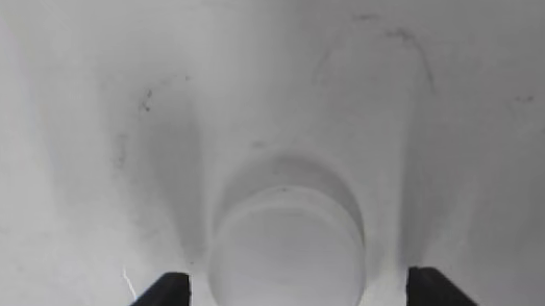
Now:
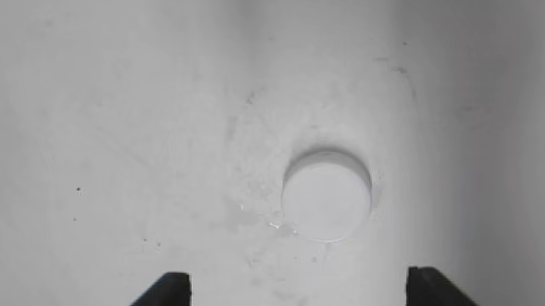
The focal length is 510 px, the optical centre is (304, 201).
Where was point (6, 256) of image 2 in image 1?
out of view
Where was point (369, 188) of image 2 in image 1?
[361, 245]
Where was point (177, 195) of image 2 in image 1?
[45, 269]
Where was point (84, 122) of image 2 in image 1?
out of view
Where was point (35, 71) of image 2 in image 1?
out of view
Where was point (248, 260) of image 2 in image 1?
out of view
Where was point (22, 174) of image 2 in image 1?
out of view
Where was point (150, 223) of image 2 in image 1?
out of view
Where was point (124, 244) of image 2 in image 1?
out of view
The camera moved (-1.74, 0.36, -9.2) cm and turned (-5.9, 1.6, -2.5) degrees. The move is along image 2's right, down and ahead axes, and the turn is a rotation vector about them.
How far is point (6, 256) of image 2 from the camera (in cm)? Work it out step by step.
Same point in image 1: out of view, so can't triangulate
Depth ≈ 25.4 cm
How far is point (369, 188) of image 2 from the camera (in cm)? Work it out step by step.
Same point in image 1: (361, 245)
Lens distortion: small
With the camera's turn undone = (361, 245) rotated by (5.9, -1.6, 2.5) degrees = (346, 194)
Disparity in x = 346 - 369 = -23 px
Pixels from centre = 346 - 304 = 42 px
Depth = (focal length · move right - pixels from centre · move ahead) / disparity = (510 · (-1.74) - 42 · (-9.2)) / (-23) = (-887.4 - (-386.4)) / (-23) = -501 / (-23) = 21.8 cm
